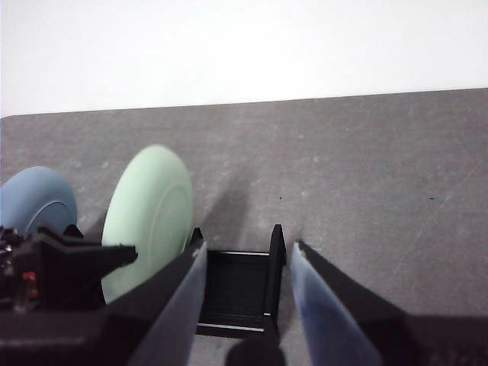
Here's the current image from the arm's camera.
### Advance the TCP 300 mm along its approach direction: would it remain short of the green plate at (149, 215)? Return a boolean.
false

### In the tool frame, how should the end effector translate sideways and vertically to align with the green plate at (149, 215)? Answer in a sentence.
The alignment correction needed for the green plate at (149, 215) in the gripper's frame is 98 mm left and 80 mm down.

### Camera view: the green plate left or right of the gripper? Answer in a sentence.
Horizontally, the green plate is offset from the gripper to the left.

